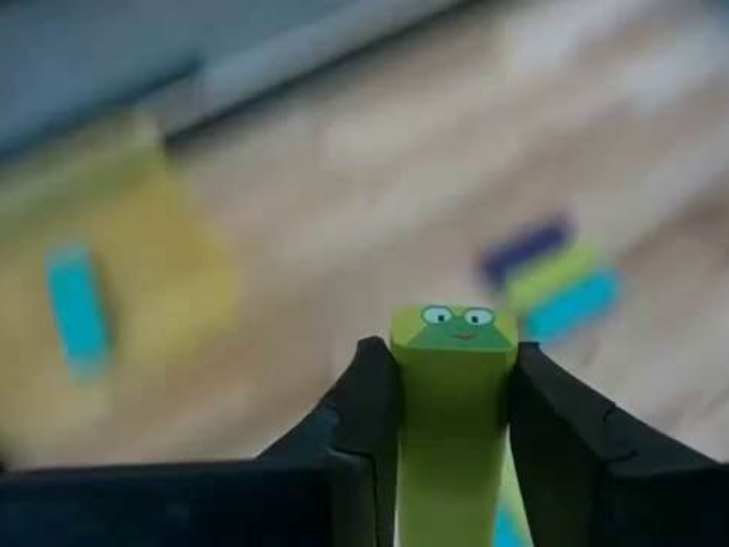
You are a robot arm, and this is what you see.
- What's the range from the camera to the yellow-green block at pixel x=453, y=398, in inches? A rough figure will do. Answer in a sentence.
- The estimated depth of the yellow-green block at pixel x=453, y=398 from the camera is 4 in.
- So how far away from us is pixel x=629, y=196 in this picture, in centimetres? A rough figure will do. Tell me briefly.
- The camera is separated from pixel x=629, y=196 by 37 cm.
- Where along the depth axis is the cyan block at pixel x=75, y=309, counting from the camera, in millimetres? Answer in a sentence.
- From where the picture was taken, the cyan block at pixel x=75, y=309 is about 335 mm away.
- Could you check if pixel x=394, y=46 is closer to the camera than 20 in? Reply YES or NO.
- YES.
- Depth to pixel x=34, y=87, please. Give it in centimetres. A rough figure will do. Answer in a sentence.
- Seen from the camera, pixel x=34, y=87 lies at a depth of 39 cm.
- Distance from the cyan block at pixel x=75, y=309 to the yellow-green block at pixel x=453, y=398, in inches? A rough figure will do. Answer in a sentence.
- The cyan block at pixel x=75, y=309 lies at a distance from the yellow-green block at pixel x=453, y=398 of about 12 in.
